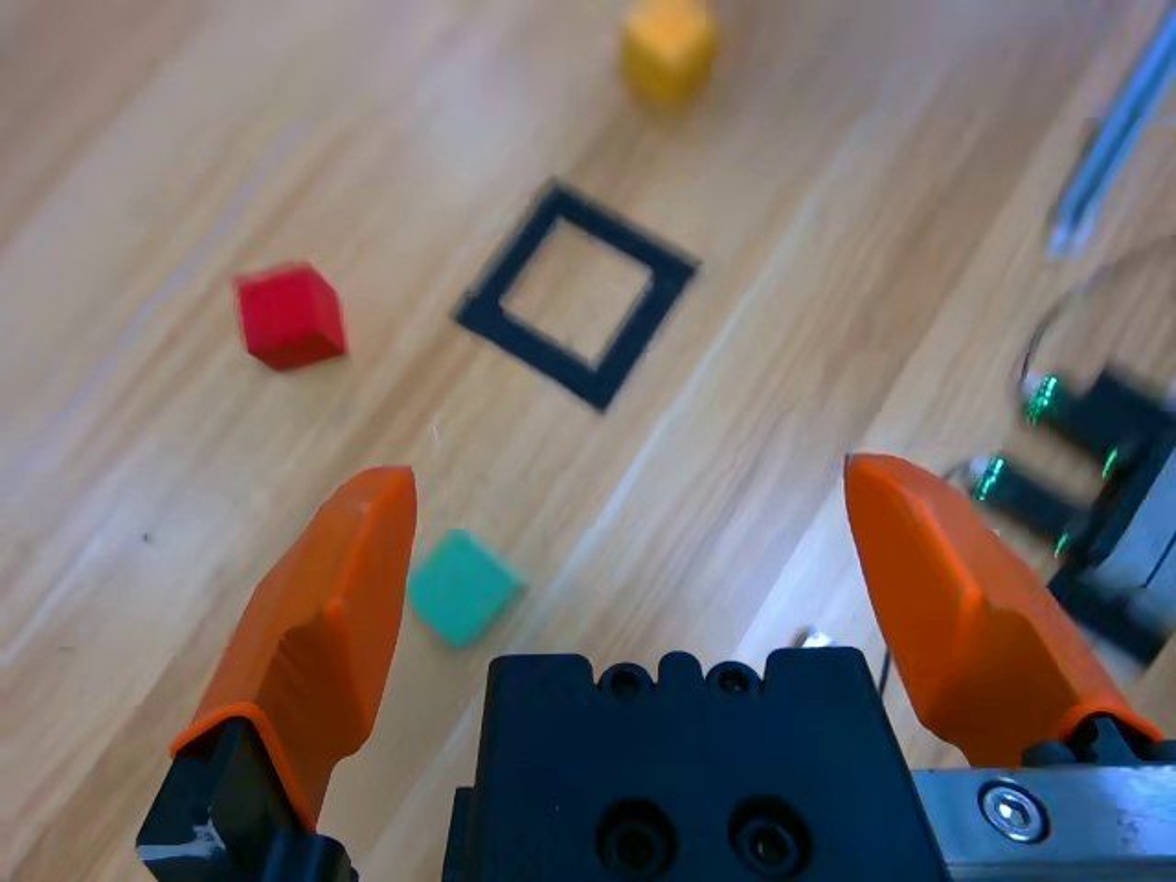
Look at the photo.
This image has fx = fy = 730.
Which direction on screen, down or up, brings the red cube near (291, 316) to the small yellow cube near (671, 35)?
Up

Given that the small yellow cube near (671, 35) won't move, must the green cube near (463, 587) go left or right to reach it?
Right

Tell me the move, in the camera's own directions (left/right, up/down, forward/back), that brings the green cube near (463, 587) to where the red cube near (291, 316) is.
Left by 9 centimeters / up by 13 centimeters / forward by 4 centimeters

